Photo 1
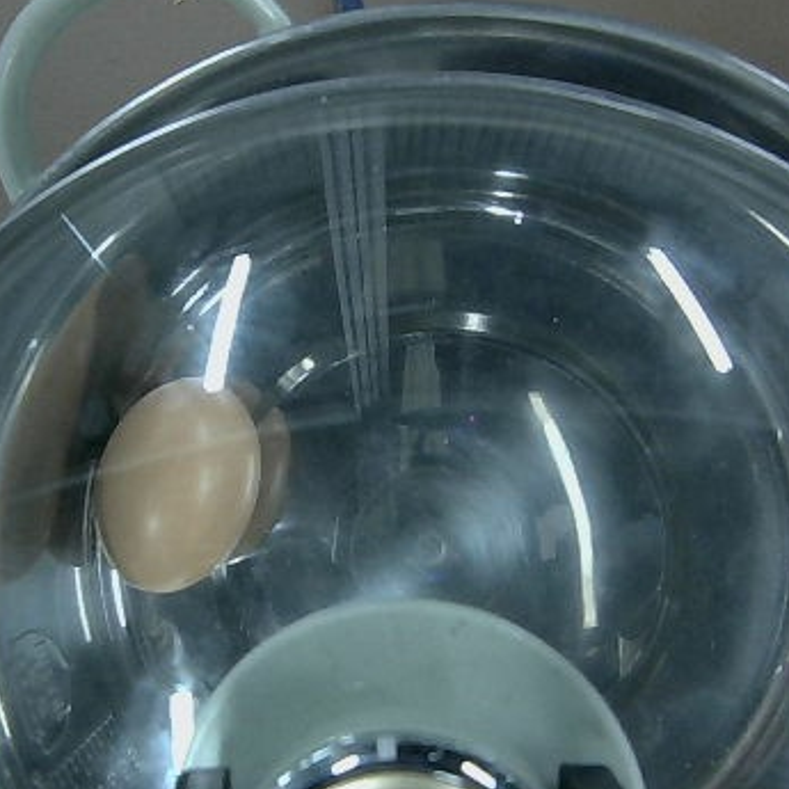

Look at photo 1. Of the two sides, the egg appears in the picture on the left.
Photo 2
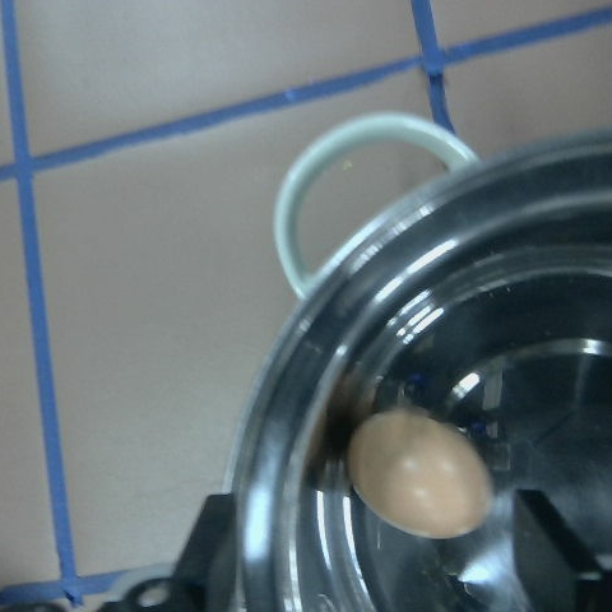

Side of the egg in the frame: right.
